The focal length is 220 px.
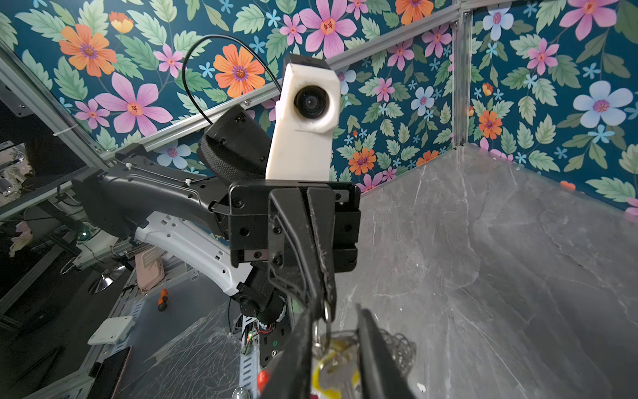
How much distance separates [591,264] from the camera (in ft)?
1.344

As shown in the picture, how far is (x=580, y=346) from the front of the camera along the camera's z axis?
336 mm

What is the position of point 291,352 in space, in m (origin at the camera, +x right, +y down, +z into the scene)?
(-0.013, 0.046, 0.068)

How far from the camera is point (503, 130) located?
26.72 inches

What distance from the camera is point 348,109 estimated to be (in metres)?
0.695

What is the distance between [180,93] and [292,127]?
0.562 m

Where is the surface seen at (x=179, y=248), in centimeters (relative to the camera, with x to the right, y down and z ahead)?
(-27.2, 9.2, 39.3)

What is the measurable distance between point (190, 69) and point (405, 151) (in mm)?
689

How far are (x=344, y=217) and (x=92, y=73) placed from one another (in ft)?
2.179

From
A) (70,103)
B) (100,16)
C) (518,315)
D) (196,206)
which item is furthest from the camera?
(70,103)

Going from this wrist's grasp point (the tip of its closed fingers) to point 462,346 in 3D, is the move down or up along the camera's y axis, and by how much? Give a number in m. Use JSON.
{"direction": "down", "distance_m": 0.196}

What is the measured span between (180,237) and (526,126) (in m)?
0.856

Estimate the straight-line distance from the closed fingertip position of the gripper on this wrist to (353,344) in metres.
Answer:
0.023

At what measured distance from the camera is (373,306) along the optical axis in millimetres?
479

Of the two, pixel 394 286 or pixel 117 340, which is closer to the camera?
pixel 394 286

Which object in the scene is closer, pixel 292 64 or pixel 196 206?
pixel 292 64

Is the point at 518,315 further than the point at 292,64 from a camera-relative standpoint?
Yes

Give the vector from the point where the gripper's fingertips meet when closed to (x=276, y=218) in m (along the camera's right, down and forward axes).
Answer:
(-0.037, -0.034, 0.053)

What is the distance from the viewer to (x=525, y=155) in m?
0.641

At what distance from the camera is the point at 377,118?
73.9cm

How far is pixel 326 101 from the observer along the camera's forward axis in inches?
5.71

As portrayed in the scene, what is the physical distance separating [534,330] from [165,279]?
969mm

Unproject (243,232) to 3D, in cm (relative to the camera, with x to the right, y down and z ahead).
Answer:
(-6.8, 2.8, 16.9)

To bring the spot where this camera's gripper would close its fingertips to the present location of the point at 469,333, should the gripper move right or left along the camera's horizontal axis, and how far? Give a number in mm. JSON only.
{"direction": "right", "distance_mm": 237}

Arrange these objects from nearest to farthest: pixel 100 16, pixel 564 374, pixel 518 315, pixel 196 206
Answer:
pixel 196 206 < pixel 564 374 < pixel 518 315 < pixel 100 16

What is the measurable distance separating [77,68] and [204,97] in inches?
9.20

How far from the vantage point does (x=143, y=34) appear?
48.2 cm
